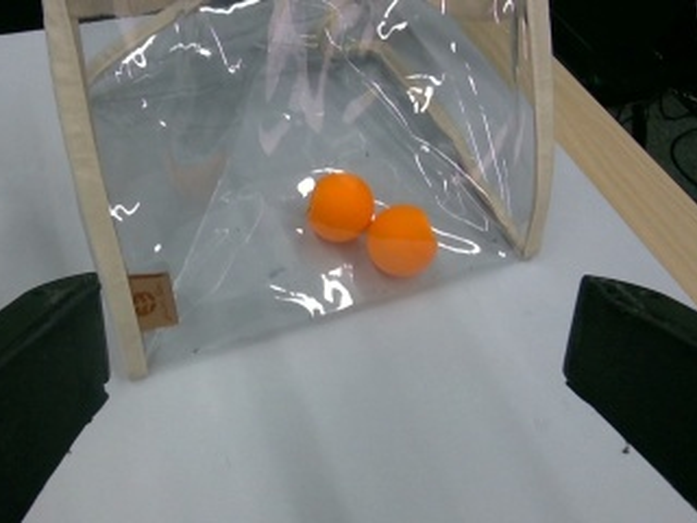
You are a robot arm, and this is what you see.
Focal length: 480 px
Give me the width of the orange ball seen at (399, 234), please. (Unit: metres) Reply in plain English. -> The real-world width of the orange ball seen at (399, 234) is close to 0.036 meters.
Checking: how far is the small brown label from my camera right now in metres? Reply in plain English. -> Along the camera's viewing axis, the small brown label is 0.209 meters out.
Tell me the distance from the viewpoint to the orange ball seen at (399, 234). (Unit: metres) Reply in plain English. -> From where the picture was taken, the orange ball seen at (399, 234) is about 0.262 meters away.
